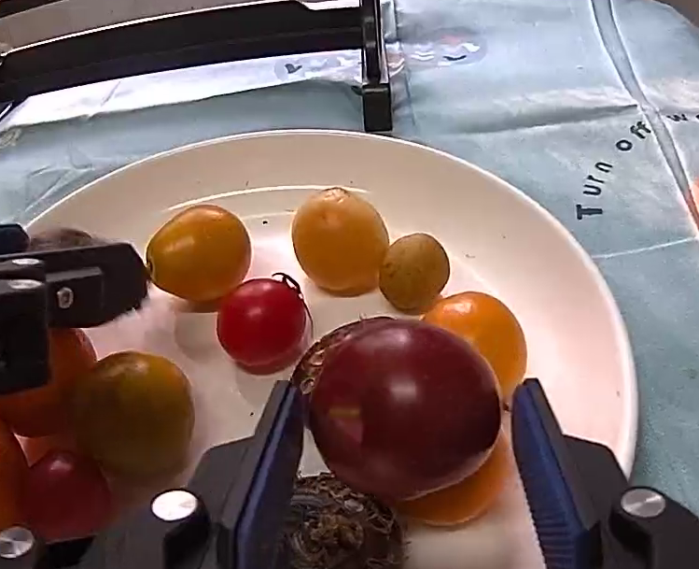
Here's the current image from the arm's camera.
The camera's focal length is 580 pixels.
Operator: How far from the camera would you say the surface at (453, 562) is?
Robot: About 0.145 meters
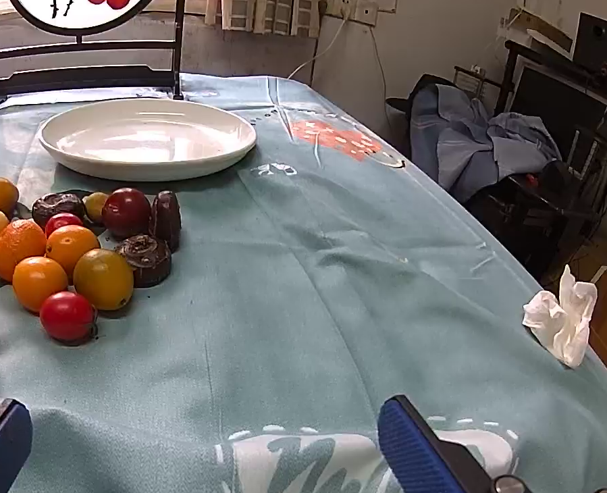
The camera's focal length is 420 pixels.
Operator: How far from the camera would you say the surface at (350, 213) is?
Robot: About 0.405 meters
